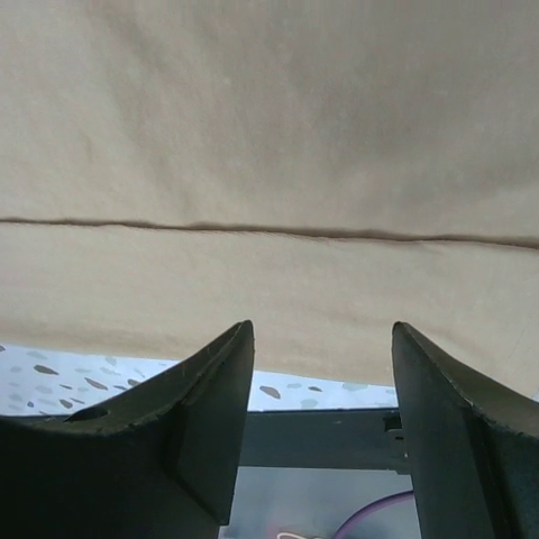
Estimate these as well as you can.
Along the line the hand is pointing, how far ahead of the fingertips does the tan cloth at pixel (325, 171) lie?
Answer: 2.3 in
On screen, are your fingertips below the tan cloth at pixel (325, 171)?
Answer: yes
